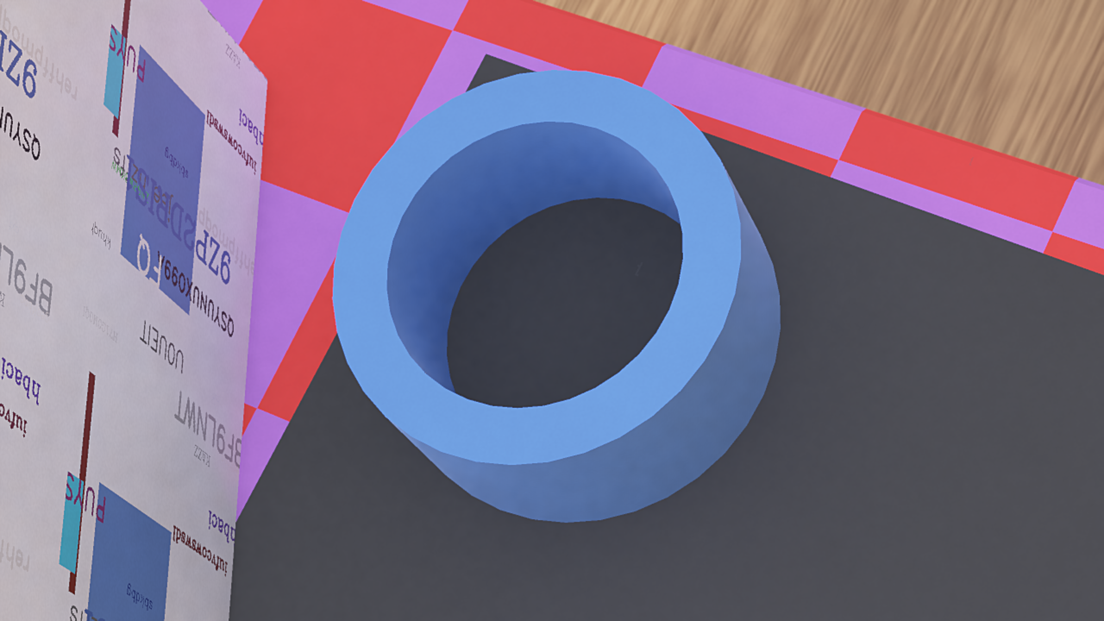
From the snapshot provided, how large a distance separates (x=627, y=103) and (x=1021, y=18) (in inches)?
38.20

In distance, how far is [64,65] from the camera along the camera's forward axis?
612 mm

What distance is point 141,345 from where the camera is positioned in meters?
0.64

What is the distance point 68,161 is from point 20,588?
0.10m

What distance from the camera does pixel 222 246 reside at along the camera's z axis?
69.6 centimetres

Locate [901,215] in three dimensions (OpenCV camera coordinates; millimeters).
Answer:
(90, -25, 669)

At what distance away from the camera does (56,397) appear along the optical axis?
1.949 ft

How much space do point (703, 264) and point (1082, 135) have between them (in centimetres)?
95.4

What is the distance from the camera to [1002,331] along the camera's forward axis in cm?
65.0

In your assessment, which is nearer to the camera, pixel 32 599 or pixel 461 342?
pixel 32 599

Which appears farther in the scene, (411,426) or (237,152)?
(237,152)

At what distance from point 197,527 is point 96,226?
0.09 meters

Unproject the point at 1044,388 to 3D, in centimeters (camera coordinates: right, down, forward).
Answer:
(12.2, 1.9, 64.2)

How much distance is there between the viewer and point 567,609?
0.66 meters

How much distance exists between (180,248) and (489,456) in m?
0.10

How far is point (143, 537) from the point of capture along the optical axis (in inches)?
24.93

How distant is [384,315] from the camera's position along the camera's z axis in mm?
646

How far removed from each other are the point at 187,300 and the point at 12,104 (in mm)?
100

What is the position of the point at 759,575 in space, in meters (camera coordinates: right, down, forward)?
(0.051, 0.066, 0.645)

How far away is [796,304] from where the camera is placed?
0.67 m

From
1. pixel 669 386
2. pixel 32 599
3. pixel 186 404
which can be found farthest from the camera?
pixel 186 404

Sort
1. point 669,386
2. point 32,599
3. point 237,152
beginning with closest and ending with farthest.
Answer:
point 32,599
point 669,386
point 237,152
